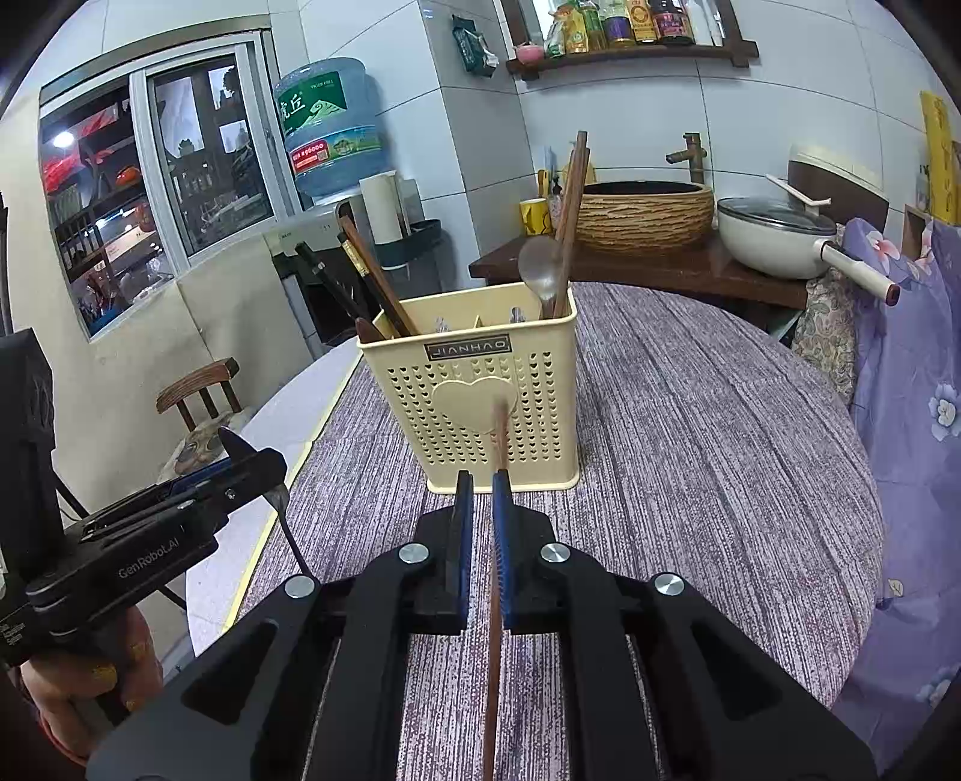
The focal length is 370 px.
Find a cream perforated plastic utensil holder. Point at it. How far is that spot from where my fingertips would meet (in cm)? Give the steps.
Where the fingertips would meet: at (484, 489), depth ≈ 12.9 cm
Cream perforated plastic utensil holder: at (442, 383), depth ≈ 24.0 cm
Ahead = object depth - fingertip depth = 24.0 - 12.9 = 11.1 cm
Right of the fingertips ≈ -2.7 cm
Down from the fingertips ≈ -3.9 cm
Straight-line distance = sqrt(ahead^2 + right^2 + down^2) = sqrt(11.1^2 + (-2.7)^2 + (-3.9)^2) = 12.1 cm
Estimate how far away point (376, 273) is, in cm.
26.8
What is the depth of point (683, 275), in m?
0.617
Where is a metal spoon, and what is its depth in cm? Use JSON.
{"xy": [539, 261], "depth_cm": 23.9}
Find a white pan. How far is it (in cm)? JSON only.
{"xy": [779, 240], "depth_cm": 45.6}
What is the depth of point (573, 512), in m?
0.272
